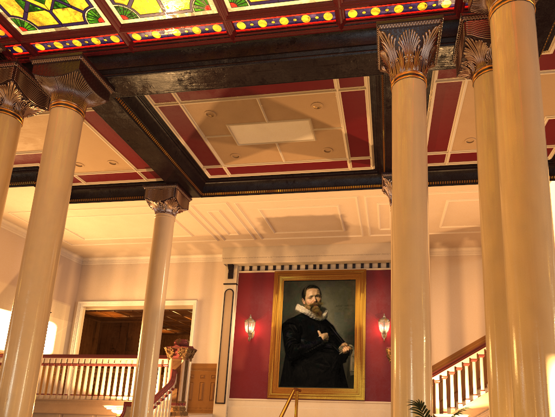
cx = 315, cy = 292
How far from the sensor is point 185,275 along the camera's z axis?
13.8m

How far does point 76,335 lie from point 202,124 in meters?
9.33

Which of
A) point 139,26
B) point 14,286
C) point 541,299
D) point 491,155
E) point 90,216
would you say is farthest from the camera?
point 14,286

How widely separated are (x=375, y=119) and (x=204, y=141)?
280 cm

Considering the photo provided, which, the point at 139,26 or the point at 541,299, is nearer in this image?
the point at 541,299

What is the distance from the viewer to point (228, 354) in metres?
12.7

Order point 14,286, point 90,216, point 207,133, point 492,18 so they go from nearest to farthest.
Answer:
1. point 492,18
2. point 207,133
3. point 90,216
4. point 14,286

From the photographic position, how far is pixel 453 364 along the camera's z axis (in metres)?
8.38

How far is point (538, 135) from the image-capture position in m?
3.56

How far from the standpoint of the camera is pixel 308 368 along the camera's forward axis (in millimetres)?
12357

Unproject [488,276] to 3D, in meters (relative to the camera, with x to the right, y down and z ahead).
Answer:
(1.57, -0.15, 4.25)

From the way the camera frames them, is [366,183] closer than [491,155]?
No

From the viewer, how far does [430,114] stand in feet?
22.1

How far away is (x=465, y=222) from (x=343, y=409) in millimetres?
5419

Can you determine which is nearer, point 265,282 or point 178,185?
point 178,185

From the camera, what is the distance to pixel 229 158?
26.7 ft

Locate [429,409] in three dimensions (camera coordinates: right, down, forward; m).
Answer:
(1.00, 1.00, 4.05)

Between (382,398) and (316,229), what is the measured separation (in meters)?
4.57

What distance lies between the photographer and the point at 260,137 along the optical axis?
7473 millimetres

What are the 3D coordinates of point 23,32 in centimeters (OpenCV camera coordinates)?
(-341, -300, 545)

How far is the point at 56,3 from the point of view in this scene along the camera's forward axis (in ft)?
16.5

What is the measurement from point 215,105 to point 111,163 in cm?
285

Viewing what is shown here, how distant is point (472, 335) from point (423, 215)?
27.9ft
